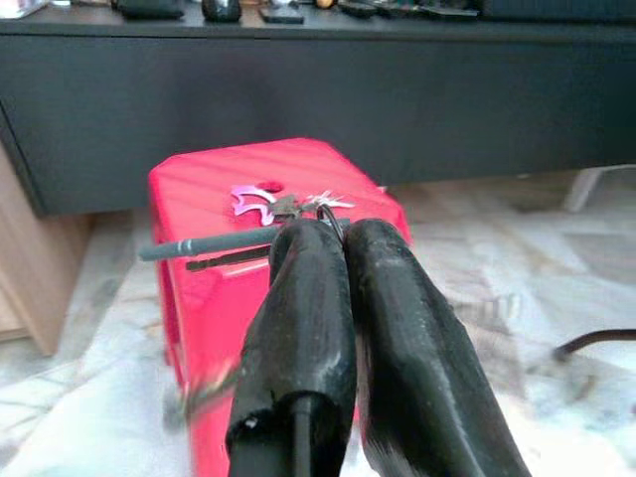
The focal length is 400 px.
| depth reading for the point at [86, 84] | 65.8 centimetres. |
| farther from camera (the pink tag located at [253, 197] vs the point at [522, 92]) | The point at [522, 92]. |
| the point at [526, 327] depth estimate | 91.4 centimetres. |
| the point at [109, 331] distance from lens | 83.4 centimetres. |
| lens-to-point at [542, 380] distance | 81.2 centimetres. |
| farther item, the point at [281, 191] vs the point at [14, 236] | The point at [14, 236]. |
